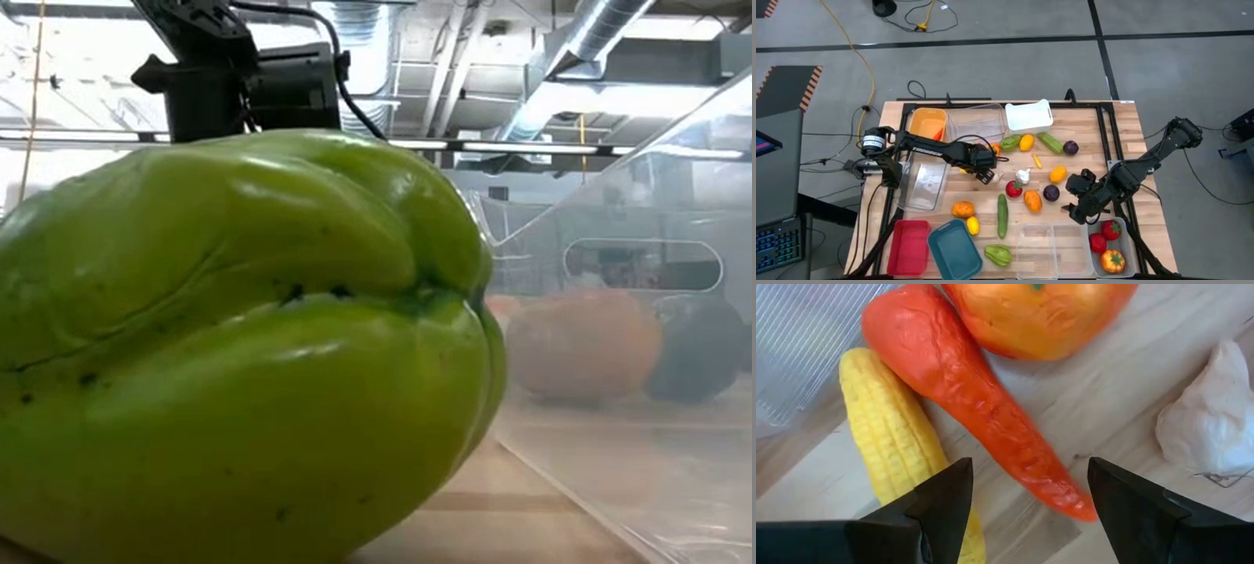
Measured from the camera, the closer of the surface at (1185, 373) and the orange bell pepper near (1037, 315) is the orange bell pepper near (1037, 315).
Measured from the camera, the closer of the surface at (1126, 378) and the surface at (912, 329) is the surface at (912, 329).
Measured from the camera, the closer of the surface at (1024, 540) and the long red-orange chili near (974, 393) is the long red-orange chili near (974, 393).
